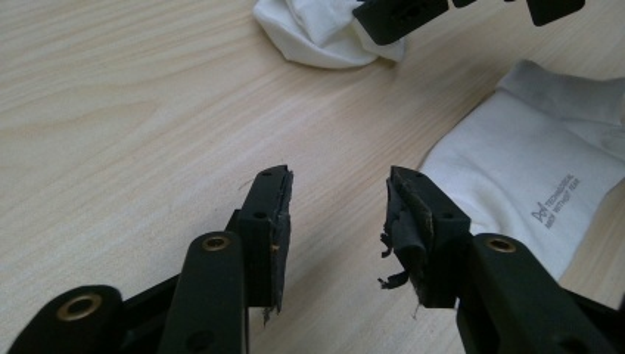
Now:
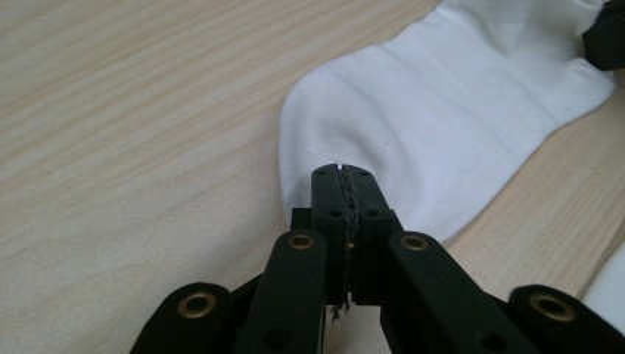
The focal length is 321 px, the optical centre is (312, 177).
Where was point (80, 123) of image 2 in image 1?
[102, 25]
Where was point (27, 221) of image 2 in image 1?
[69, 75]
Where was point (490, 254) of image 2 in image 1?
[384, 114]
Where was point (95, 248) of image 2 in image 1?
[115, 92]
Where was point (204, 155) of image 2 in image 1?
[190, 49]
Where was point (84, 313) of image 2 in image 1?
[110, 124]
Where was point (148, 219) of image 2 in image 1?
[151, 79]
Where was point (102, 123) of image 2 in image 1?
[118, 26]
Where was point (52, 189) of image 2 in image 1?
[85, 60]
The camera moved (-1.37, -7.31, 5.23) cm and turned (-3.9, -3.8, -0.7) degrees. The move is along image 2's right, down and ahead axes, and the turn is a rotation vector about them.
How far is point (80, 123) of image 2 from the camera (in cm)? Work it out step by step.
Same point in image 1: (102, 25)
Lens distortion: small
With the camera's turn undone = (102, 25) rotated by (3.9, 3.8, 0.7) degrees = (127, 2)
Disparity in y = 2 - 123 = -121 px
Pixels from centre = 2 - 177 = -175 px
Depth = (focal length * move down - pixels from centre * move ahead) / disparity = (321 * (-7.31) - (-175) * 5.23) / (-121) = (-2346.51 - (-915.25)) / (-121) = -1431.26 / (-121) = 11.8 cm
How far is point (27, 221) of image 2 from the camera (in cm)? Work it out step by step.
Same point in image 1: (69, 75)
Lens distortion: small
With the camera's turn undone = (69, 75) rotated by (3.9, 3.8, 0.7) degrees = (97, 53)
Disparity in y = 53 - 221 = -168 px
Pixels from centre = 53 - 177 = -124 px
Depth = (focal length * move down - pixels from centre * move ahead) / disparity = (321 * (-7.31) - (-124) * 5.23) / (-168) = (-2346.51 - (-648.52)) / (-168) = -1697.99 / (-168) = 10.1 cm
